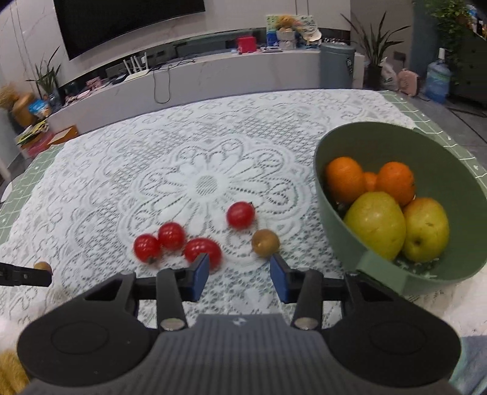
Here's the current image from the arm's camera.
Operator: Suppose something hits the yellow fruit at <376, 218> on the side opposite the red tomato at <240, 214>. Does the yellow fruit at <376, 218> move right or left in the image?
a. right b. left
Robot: b.
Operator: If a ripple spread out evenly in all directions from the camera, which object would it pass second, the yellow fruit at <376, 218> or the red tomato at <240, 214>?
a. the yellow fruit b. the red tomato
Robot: b.
